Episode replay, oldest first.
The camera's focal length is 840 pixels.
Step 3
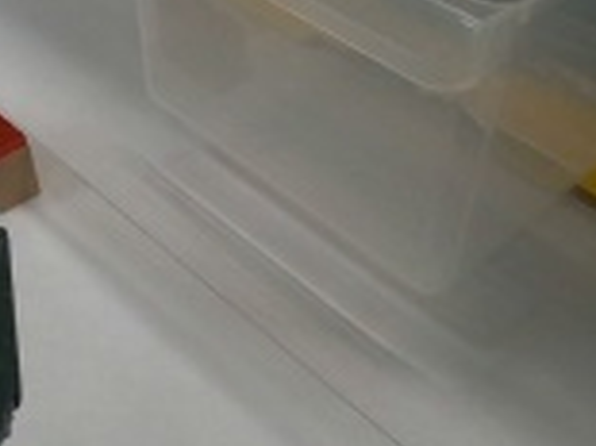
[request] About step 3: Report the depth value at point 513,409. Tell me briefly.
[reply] Point 513,409 is at a depth of 0.213 m.
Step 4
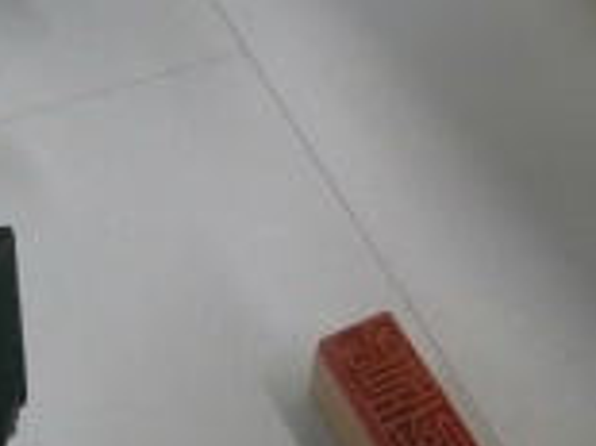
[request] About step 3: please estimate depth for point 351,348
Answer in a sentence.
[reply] Relative to the camera, point 351,348 sits at a depth of 0.224 m.
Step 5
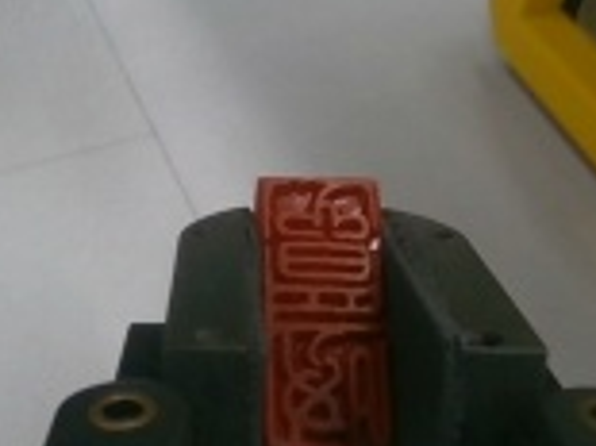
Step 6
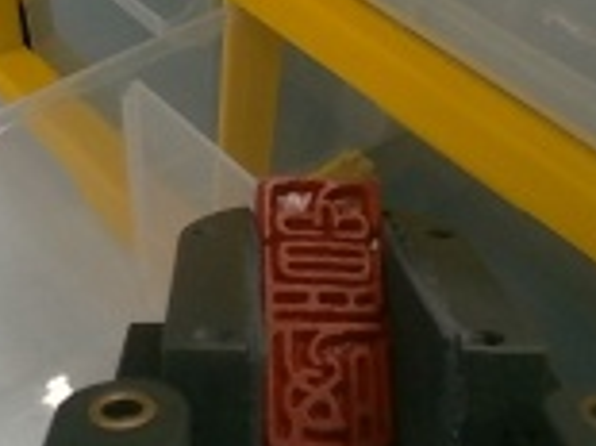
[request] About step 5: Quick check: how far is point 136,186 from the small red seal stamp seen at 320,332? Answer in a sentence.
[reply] distance from point 136,186 to the small red seal stamp seen at 320,332 is roughly 0.143 m
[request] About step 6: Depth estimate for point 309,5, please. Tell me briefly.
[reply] The camera is separated from point 309,5 by 0.161 m.
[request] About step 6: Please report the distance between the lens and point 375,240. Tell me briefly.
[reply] Point 375,240 is at a depth of 0.104 m.
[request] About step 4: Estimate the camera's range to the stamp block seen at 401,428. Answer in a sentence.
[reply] The camera depth at the stamp block seen at 401,428 is 0.141 m.
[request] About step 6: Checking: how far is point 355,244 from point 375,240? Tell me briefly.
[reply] The distance of point 355,244 from point 375,240 is about 0.003 m.
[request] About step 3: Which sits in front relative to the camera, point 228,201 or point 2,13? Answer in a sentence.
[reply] Checking point 228,201 against point 2,13, the one with less depth is point 228,201.
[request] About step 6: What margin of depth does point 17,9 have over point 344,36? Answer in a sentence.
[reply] Seen from the camera, point 17,9 lies further off than point 344,36 by about 0.130 m.
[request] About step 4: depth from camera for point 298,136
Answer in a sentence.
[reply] Judging by eye, point 298,136 is 0.208 m from the camera.
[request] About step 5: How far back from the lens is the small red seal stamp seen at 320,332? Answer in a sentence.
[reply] The photo places the small red seal stamp seen at 320,332 at a depth of 0.094 m.
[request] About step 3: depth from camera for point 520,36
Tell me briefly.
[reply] Measured from the camera, point 520,36 is 0.152 m away.
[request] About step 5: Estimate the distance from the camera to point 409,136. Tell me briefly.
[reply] The depth of point 409,136 is 0.253 m.
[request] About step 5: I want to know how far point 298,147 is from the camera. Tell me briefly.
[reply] Point 298,147 is at a depth of 0.244 m.
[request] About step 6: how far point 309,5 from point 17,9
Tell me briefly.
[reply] Point 309,5 and point 17,9 are 0.165 m apart.
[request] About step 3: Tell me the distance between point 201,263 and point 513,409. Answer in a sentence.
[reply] Measured in 3D, the distance from point 201,263 to point 513,409 is 0.094 m.
